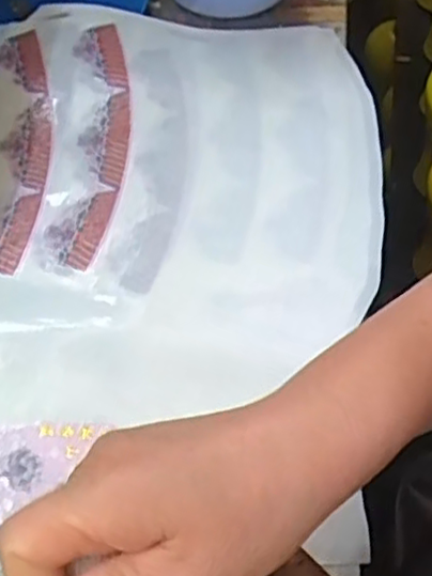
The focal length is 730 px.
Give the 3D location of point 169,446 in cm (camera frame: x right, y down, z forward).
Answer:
(-1.6, 5.6, 25.6)

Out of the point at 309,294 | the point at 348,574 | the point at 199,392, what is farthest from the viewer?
the point at 309,294

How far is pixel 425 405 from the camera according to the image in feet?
0.90

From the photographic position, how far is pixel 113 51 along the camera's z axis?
0.53 m

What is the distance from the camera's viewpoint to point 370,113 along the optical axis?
1.697ft

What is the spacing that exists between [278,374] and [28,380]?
137mm

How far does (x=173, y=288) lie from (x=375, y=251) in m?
0.13

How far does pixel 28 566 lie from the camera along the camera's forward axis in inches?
9.74

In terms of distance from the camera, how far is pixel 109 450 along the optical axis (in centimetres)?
25.8

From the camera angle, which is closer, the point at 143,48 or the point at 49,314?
the point at 49,314

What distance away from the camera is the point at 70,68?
52.8 cm

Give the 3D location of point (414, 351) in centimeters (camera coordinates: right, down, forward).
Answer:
(7.9, 2.5, 28.6)

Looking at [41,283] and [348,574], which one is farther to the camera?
[41,283]

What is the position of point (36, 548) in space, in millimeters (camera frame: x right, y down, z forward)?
(-60, 88, 246)

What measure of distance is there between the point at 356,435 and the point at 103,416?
0.18 m

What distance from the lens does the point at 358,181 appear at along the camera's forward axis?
1.598ft

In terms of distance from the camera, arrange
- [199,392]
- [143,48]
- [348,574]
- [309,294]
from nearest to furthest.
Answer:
[348,574] → [199,392] → [309,294] → [143,48]

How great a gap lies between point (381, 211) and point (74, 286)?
20.2cm

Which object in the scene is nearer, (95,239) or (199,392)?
(199,392)

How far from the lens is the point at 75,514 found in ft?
0.80

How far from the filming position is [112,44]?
536mm

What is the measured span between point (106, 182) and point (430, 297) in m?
0.25

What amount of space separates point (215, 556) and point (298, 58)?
1.343 feet
